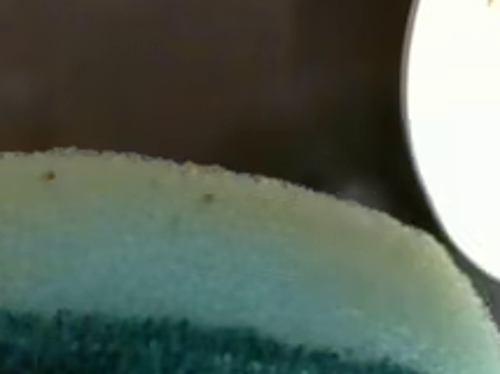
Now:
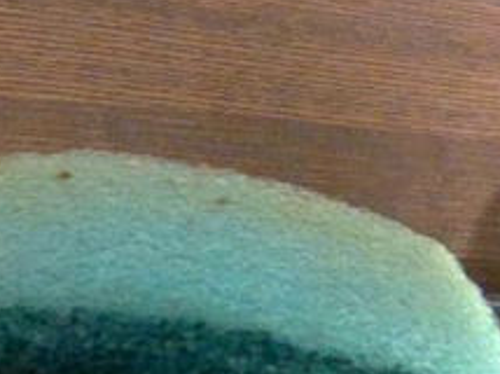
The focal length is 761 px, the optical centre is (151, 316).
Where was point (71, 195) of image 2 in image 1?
moved
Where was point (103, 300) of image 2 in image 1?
moved
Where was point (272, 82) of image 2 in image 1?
out of view
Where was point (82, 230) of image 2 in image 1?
moved
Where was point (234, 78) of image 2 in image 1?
out of view
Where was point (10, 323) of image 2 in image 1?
moved
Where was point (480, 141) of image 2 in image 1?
out of view
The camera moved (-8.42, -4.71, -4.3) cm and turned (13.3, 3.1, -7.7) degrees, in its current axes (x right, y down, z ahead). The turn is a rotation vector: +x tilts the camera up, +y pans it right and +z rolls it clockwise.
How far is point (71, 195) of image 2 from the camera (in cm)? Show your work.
In image 1: it moved, so can't triangulate
Estimated depth ~ 6.8 cm
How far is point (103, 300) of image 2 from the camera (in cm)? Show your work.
In image 1: it moved, so can't triangulate
Estimated depth ~ 6.4 cm
